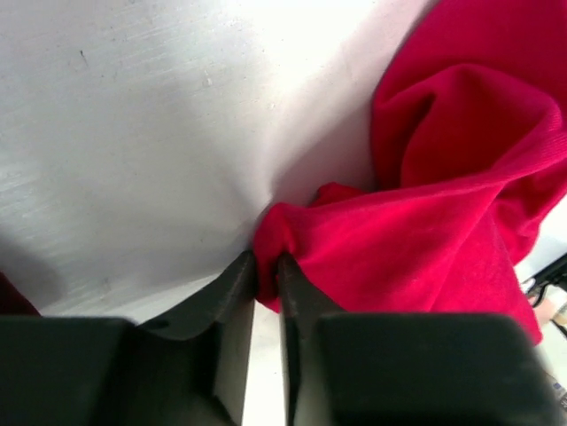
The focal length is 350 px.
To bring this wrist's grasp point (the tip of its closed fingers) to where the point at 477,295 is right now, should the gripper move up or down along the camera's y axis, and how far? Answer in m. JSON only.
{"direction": "down", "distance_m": 0.019}

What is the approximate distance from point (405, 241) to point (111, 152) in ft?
0.37

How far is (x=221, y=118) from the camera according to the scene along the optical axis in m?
0.10

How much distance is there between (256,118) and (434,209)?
80 millimetres

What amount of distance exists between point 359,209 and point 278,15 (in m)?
0.07

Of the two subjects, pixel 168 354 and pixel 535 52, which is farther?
pixel 535 52

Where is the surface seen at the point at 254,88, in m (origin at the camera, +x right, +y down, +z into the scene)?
(-0.007, -0.038, 0.100)

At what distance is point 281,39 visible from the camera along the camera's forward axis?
96 mm

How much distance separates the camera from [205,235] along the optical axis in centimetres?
12.6

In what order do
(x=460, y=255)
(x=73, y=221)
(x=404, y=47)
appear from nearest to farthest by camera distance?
1. (x=73, y=221)
2. (x=404, y=47)
3. (x=460, y=255)

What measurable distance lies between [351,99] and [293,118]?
0.078ft

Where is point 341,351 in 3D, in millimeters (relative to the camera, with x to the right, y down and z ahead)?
(6, 13, 33)

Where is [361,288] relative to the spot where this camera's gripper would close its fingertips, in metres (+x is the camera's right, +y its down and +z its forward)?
(0.042, 0.014, 0.003)

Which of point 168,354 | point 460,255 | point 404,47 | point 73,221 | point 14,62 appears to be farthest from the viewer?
point 460,255

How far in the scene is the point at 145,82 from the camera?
84mm

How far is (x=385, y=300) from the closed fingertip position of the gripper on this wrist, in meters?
0.06

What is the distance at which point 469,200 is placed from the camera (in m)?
0.13

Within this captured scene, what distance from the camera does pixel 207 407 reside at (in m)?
0.06

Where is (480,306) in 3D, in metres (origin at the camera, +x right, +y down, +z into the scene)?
(0.095, 0.042, 0.163)

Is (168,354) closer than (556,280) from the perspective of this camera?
Yes

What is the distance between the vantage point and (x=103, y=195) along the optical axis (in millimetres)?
97

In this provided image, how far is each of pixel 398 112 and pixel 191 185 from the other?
0.08m

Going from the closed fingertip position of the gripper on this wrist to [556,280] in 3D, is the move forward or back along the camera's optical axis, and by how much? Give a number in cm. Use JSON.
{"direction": "forward", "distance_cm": 36.9}

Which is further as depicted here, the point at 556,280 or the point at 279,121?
the point at 556,280

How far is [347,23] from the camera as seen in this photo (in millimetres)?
103

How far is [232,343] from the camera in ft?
0.26
